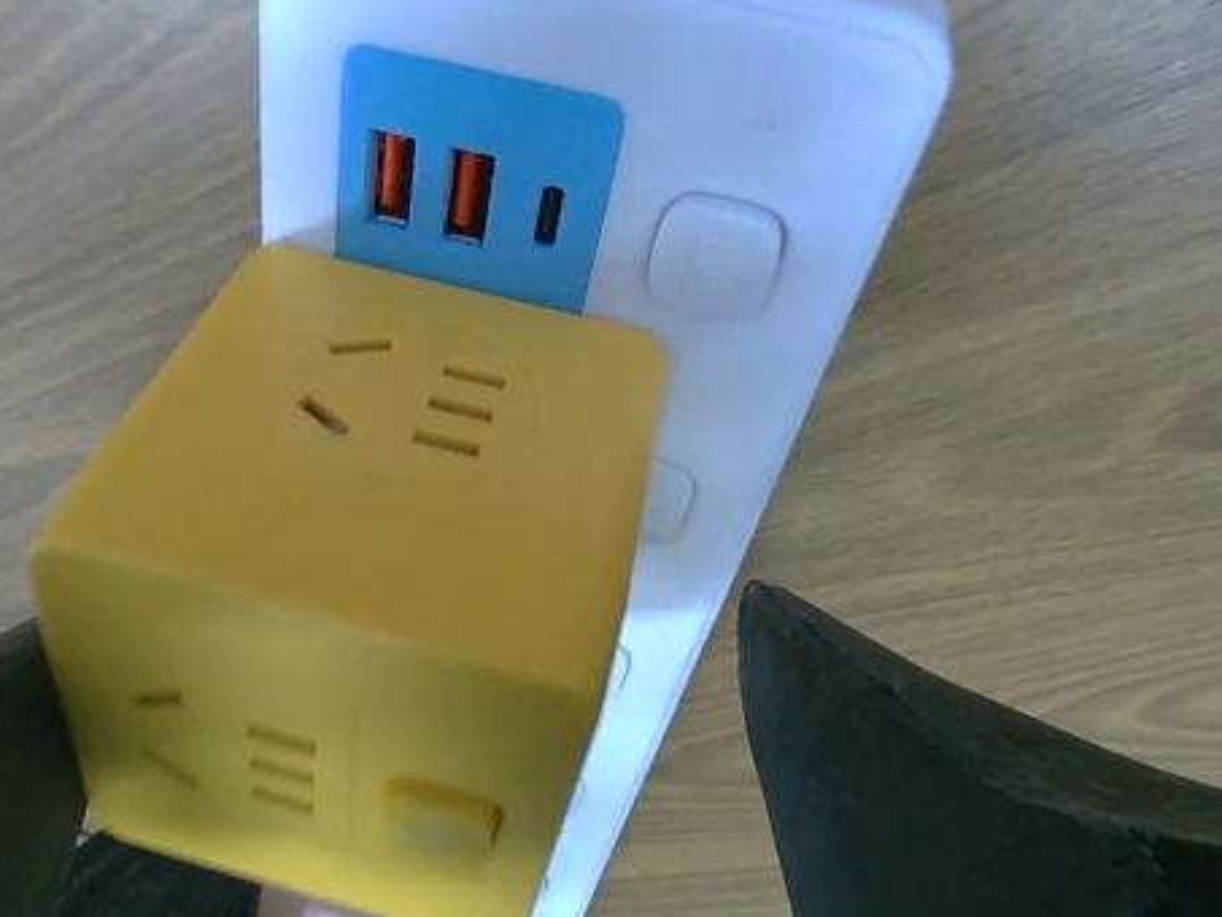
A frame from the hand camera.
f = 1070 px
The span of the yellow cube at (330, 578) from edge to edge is 5.6 centimeters.
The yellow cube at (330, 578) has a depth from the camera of 10.3 centimeters.
